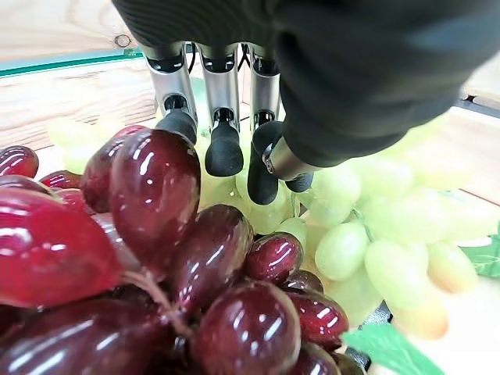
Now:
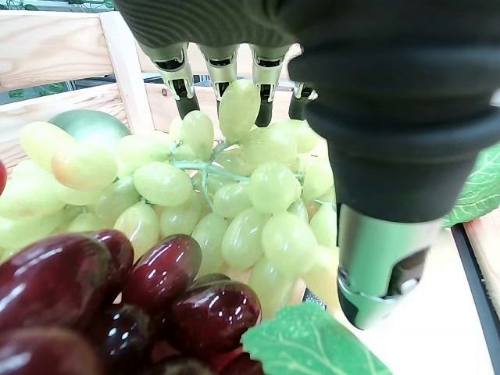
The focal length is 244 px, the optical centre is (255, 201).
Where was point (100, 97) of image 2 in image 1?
hidden
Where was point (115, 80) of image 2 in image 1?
hidden
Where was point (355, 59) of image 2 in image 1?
on the gripper
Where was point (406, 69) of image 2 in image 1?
on the gripper
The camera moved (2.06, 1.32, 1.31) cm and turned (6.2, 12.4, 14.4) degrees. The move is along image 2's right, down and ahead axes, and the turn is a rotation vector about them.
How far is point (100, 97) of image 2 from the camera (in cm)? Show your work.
Match in image 1: hidden, so can't triangulate
Estimated depth ~ 33.1 cm
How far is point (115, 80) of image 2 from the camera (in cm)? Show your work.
Match in image 1: hidden, so can't triangulate
Estimated depth ~ 34.8 cm
